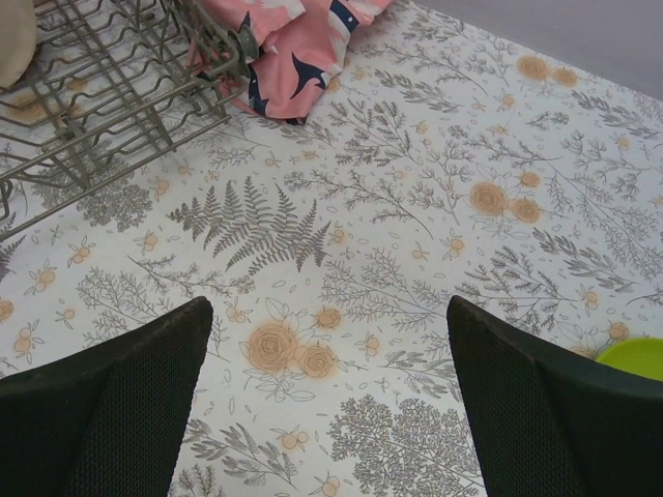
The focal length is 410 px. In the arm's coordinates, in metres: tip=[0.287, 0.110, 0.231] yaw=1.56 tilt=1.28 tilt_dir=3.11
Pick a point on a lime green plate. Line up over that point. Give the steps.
Lime green plate: at (638, 356)
Spot straight below the gripper: (315, 375)
Gap right in the picture ≈ 0.288 m
Gap up in the picture ≈ 0.017 m
Picture right, in the arm's axes = (cos(yaw), sin(yaw)) = (cos(1.56), sin(1.56)) = (0.011, 1.000)
Picture up, in the arm's axes = (-sin(yaw), cos(yaw)) = (-1.000, 0.011)
Move = gap right · picture right + gap up · picture up = 0.288 · (0.011, 1.000) + 0.017 · (-1.000, 0.011) = (-0.014, 0.288) m
Target = tip + move = (0.287, 0.110) + (-0.014, 0.288) = (0.273, 0.398) m
Distance to move = √((-0.014)² + 0.288²) = 0.288 m
Lined up before moving (within 0.02 m)? 0.288 ≥ 0.02, so no
